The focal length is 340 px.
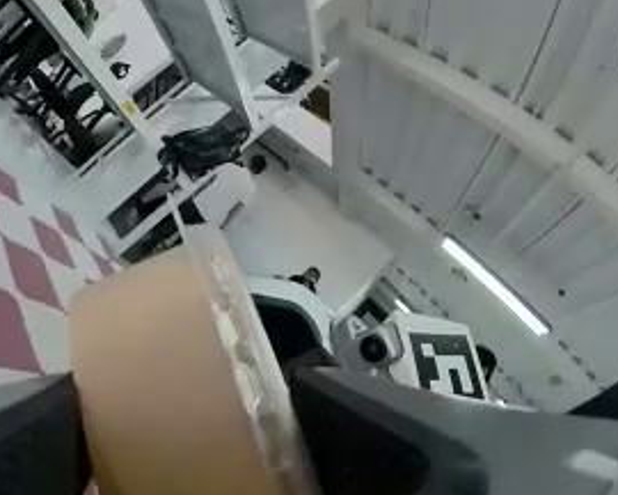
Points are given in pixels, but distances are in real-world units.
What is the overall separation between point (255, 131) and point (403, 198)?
315.1 cm

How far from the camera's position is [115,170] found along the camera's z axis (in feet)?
5.713

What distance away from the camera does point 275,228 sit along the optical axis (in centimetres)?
555.1

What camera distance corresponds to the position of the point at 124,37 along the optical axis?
3.622 metres

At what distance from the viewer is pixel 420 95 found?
288.9 cm

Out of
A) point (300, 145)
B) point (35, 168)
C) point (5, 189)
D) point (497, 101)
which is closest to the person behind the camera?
point (5, 189)

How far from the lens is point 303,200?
5.634m

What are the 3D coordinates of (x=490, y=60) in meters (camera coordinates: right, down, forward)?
(1.297, -1.188, 2.162)

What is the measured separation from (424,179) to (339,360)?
3850 mm

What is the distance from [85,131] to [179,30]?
113.4 cm

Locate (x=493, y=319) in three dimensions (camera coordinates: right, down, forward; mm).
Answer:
(2558, 999, 4841)

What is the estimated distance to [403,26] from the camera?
2.418 metres

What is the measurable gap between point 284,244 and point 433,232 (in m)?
2.230

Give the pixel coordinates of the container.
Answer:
(195, 425)

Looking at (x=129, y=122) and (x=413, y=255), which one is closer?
(x=129, y=122)

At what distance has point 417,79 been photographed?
8.188ft

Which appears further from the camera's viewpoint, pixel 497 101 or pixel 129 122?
pixel 497 101

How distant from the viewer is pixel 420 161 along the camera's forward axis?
3624mm
